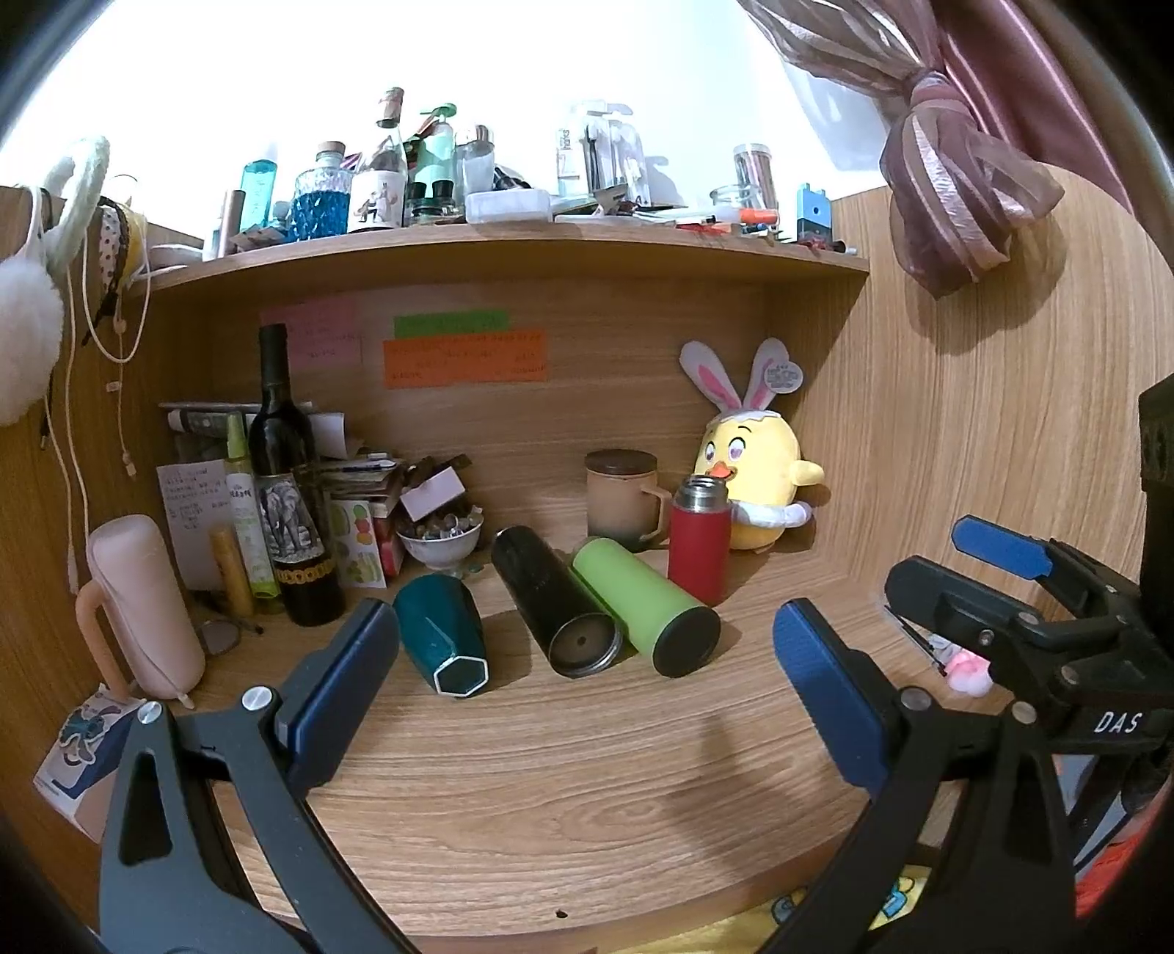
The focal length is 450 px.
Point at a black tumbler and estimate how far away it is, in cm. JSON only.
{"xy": [551, 599], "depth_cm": 36.1}
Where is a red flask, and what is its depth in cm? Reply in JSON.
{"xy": [699, 540], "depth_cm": 41.4}
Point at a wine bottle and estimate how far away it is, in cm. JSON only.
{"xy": [290, 485], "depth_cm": 34.6}
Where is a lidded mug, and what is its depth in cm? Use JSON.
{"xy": [622, 494], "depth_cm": 53.5}
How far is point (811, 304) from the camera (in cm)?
49.8
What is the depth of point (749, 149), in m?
0.467
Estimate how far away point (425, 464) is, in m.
0.514
